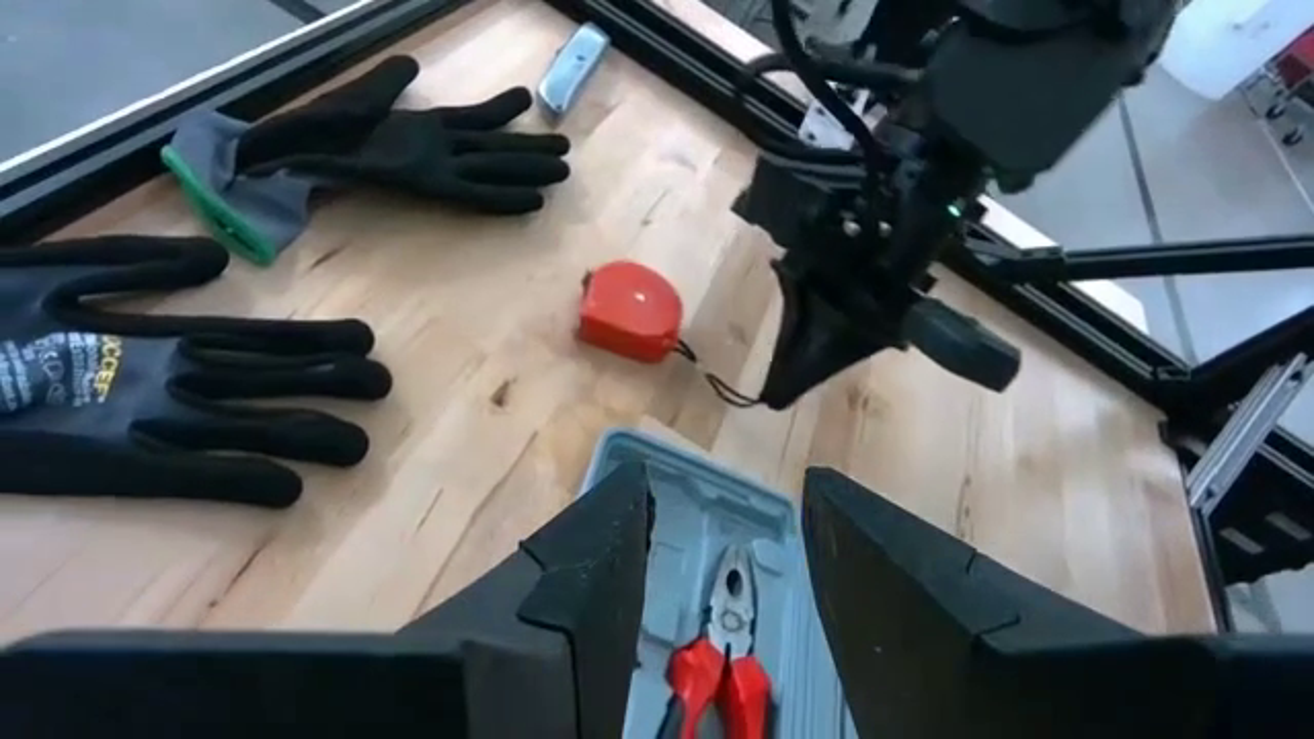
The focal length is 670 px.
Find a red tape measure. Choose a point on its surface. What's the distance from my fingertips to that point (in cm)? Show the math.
Where the fingertips would meet: at (724, 491), depth ~ 11.0 cm
Red tape measure: at (625, 310), depth ~ 38.5 cm
Ahead = object depth - fingertip depth = 38.5 - 11.0 = 27.5 cm
Right of the fingertips ~ -3.2 cm
Down from the fingertips ~ -5.6 cm
Distance = sqrt(ahead**2 + right**2 + down**2) = sqrt(27.5**2 + (-3.2)**2 + (-5.6)**2) = 28.2 cm
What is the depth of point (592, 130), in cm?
49.8
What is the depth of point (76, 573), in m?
0.232
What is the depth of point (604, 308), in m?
0.380
